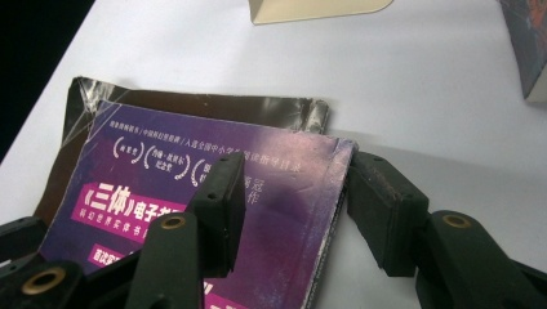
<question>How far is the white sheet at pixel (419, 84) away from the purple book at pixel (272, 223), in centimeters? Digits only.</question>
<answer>8.1</answer>
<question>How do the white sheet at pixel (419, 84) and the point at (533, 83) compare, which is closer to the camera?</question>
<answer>point at (533, 83)</answer>
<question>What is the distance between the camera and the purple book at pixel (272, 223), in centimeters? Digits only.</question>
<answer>9.5</answer>
